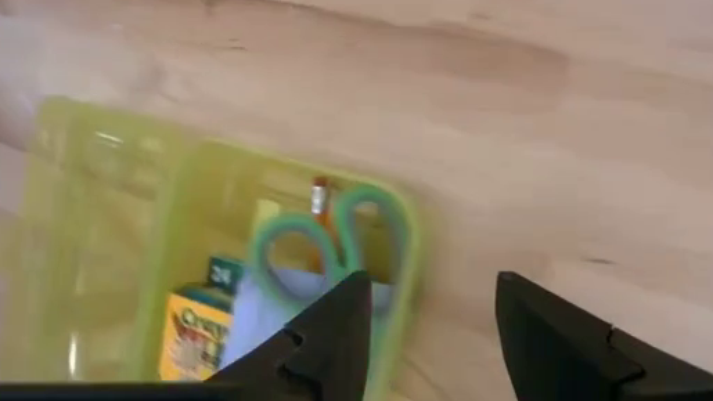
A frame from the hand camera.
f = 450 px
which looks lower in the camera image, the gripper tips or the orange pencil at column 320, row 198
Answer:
the gripper tips
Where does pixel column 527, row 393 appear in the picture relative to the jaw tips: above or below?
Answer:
below
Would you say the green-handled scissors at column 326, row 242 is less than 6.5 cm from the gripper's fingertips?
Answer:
nope
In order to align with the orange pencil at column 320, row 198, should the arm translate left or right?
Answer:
left
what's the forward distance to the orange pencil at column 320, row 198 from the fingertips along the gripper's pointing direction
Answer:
approximately 13.1 cm
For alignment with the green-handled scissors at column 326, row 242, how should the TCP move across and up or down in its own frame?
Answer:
left 4.8 cm and down 4.1 cm
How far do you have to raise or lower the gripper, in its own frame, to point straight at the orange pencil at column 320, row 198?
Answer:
down 2.1 cm
